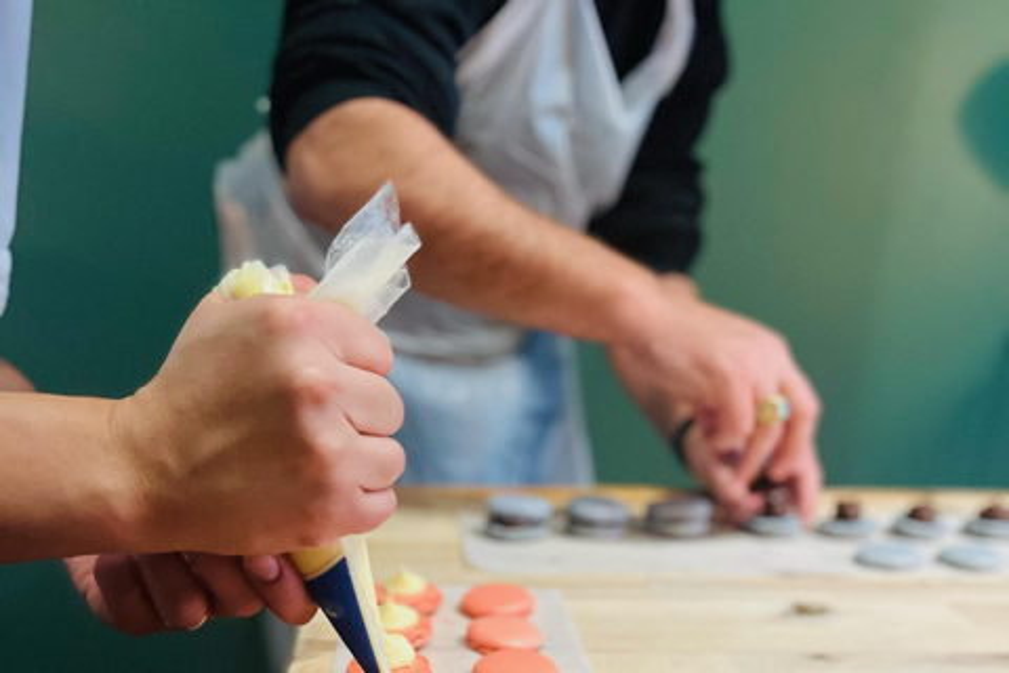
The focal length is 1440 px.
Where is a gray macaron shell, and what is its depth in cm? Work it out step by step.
Position in the image: (890, 556)
Edge pixels: (856, 556), (923, 558)
Span in pixels = √((923 − 856)² + (558 − 556)²) = 67 px
Real span ≈ 4.2 cm
Depth = focal length × real span / span in pixels = 1440 × 4.2 / 67 = 90.3 cm
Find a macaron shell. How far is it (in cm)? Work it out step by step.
Position in the image: (497, 602)
Edge pixels: (459, 606), (534, 600)
Span in pixels = √((534 − 459)² + (606 − 600)²) = 75 px
Real span ≈ 4.1 cm
Depth = focal length × real span / span in pixels = 1440 × 4.1 / 75 = 78.7 cm
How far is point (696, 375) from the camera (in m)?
0.953
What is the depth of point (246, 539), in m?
0.604
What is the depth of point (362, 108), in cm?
90.5
